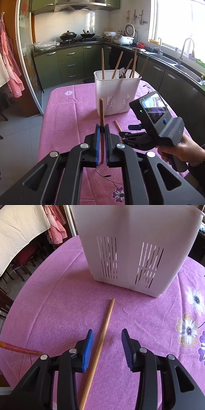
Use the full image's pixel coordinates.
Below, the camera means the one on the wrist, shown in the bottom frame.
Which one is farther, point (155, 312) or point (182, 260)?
point (155, 312)

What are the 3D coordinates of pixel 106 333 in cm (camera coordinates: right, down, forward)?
(0.6, 3.8, 13.9)

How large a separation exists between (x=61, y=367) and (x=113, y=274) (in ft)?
0.46

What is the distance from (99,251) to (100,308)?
8.8cm

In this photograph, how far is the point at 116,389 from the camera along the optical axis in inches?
3.91

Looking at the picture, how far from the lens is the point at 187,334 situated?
0.379ft

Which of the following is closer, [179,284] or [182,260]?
[182,260]

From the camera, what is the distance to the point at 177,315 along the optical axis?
133mm

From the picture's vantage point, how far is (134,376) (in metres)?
0.10

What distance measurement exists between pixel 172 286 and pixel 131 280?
0.10 m

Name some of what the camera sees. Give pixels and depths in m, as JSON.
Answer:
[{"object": "white slotted caddy", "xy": [132, 252], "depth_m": 0.096}, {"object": "pink tablecloth", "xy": [59, 299], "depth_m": 0.178}]

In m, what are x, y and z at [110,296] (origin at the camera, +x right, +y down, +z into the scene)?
(0.013, -0.019, 0.166)

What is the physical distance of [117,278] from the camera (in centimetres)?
15.2

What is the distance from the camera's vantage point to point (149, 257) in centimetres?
9.1

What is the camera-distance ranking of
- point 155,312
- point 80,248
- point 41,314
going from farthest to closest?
point 80,248, point 41,314, point 155,312

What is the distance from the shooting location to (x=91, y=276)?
19.4 cm

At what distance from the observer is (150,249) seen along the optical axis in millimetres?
82

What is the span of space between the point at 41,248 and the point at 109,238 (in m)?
2.10
